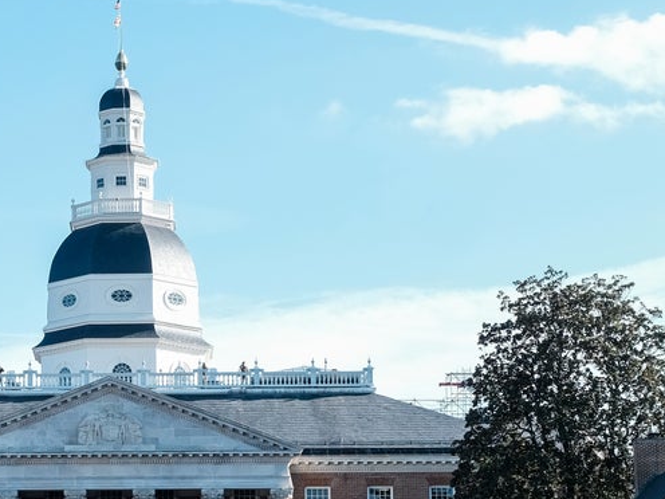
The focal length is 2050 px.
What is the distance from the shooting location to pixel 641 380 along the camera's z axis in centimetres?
6864

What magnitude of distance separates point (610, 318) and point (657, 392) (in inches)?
114

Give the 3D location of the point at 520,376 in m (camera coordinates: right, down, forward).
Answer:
(6.17, 4.17, 68.05)

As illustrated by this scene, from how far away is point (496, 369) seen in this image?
6850 centimetres

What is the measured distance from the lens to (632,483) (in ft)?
226

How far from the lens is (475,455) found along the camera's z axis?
223 feet

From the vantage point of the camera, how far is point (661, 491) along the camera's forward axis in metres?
64.2

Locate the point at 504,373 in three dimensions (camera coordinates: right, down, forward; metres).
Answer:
(5.67, 4.11, 68.39)

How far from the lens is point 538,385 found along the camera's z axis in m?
68.1

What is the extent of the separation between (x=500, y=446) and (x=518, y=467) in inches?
41.6

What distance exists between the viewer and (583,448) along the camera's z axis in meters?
68.3

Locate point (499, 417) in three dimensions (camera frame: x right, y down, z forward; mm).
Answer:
(5462, 5532, 67860)

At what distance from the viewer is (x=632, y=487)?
68761 millimetres

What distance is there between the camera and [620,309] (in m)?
69.0
